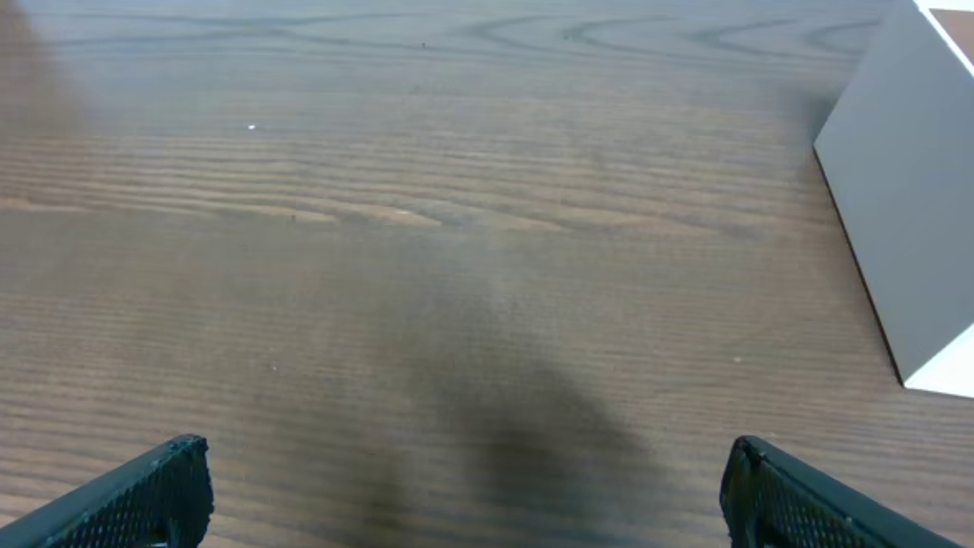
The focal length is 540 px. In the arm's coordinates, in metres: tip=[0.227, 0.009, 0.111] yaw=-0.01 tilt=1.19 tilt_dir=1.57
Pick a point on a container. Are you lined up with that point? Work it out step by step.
Container: at (916, 194)
Where the gripper would land if lowered straight down: below the image
Error right in the image ≈ 0.210 m
Error up in the image ≈ 0.156 m
Image right, in the arm's axes = (cos(yaw), sin(yaw)) = (cos(-0.01), sin(-0.01)) = (1.000, -0.010)
Image up, in the arm's axes = (-sin(yaw), cos(yaw)) = (0.010, 1.000)
Move = error right × image right + error up × image up = 0.210 × (1.000, -0.010) + 0.156 × (0.010, 1.000) = (0.212, 0.154) m
New position = tip + move = (0.227, 0.009) + (0.212, 0.154) = (0.439, 0.163) m
Distance to move = √(0.212² + 0.154²) = 0.262 m
Lined up (within 0.02 m)? 0.262 ≥ 0.02, so no
